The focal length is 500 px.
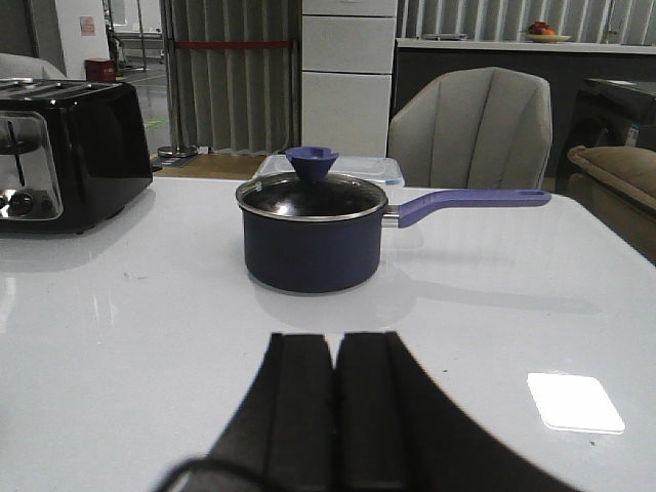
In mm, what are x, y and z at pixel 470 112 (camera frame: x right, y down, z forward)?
(448, -373, 1553)

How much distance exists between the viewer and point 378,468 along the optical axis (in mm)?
77

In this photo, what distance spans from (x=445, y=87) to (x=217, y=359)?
1.336 m

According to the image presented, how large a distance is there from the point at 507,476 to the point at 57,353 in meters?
0.455

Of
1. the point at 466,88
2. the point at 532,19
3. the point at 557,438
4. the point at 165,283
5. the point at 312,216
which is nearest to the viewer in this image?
the point at 557,438

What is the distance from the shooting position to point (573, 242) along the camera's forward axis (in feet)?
2.328

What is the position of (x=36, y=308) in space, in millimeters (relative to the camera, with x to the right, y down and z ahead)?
(-287, 74, 508)

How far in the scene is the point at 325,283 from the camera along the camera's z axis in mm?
544

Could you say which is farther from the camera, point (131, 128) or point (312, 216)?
point (131, 128)

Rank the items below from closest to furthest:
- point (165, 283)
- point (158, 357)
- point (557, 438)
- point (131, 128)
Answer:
point (557, 438) < point (158, 357) < point (165, 283) < point (131, 128)

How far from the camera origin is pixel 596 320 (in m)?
0.518

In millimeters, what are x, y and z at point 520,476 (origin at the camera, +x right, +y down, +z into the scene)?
(27, 34, 71)

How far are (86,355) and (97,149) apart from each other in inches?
13.28

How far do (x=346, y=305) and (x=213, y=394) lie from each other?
0.584 feet

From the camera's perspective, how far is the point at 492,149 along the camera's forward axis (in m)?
1.516

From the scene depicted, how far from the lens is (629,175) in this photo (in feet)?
4.544

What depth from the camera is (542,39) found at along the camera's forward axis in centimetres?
323.9

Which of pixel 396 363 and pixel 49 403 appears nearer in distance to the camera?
pixel 396 363

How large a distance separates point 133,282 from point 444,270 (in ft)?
1.187

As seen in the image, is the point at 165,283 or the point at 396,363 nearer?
the point at 396,363

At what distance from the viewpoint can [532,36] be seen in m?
3.261

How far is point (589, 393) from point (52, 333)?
469 mm

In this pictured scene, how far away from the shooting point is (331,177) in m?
0.610
